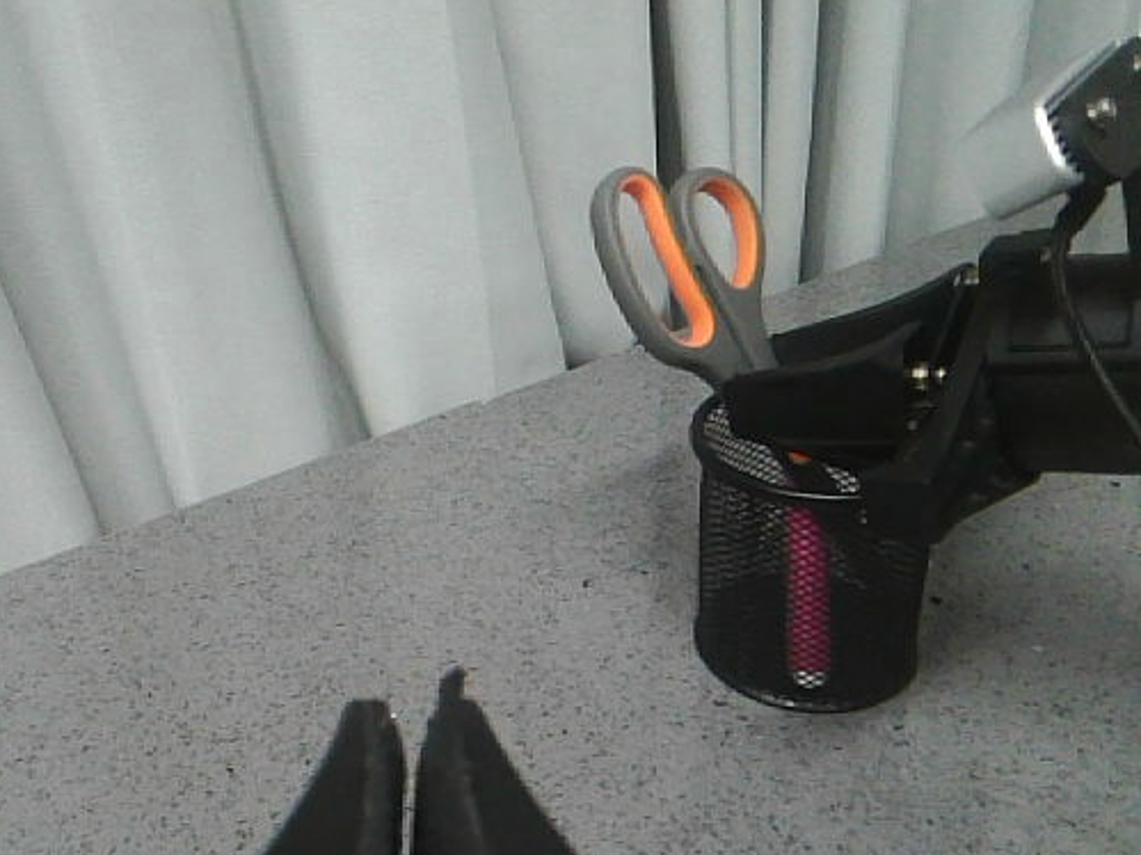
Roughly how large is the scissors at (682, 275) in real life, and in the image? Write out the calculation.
Real size: about 6.7 cm
Opposite edges: (673, 185), (692, 370)
Size in pixels = sqrt((692 - 673)^2 + (370 - 185)^2) = 186 px
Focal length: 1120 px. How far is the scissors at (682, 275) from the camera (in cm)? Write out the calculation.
Depth = focal length * real size / size in pixels = 1120 * 6.7 / 186 = 40.3 cm
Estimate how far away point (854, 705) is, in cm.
40.7
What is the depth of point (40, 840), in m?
0.403
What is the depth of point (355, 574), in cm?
51.5
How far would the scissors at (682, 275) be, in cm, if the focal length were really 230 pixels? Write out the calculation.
Depth = focal length * real size / size in pixels = 230 * 6.7 / 186 = 8.3 cm
